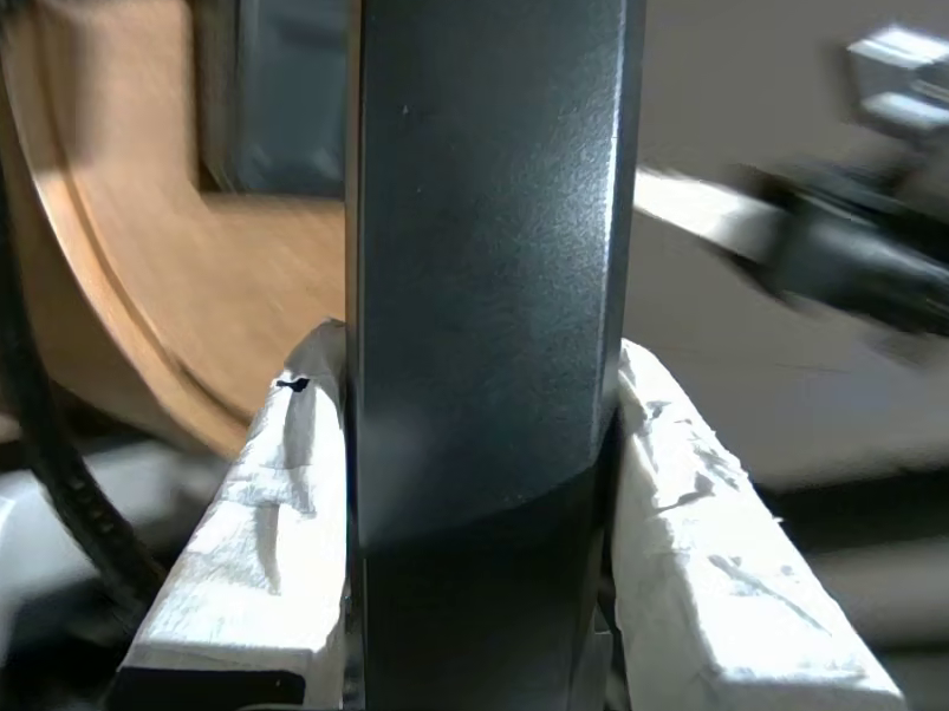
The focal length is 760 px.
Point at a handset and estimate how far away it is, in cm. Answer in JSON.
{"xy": [485, 248], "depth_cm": 11.1}
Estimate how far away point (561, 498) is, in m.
0.120
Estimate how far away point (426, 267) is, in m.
0.112
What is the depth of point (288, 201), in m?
0.322
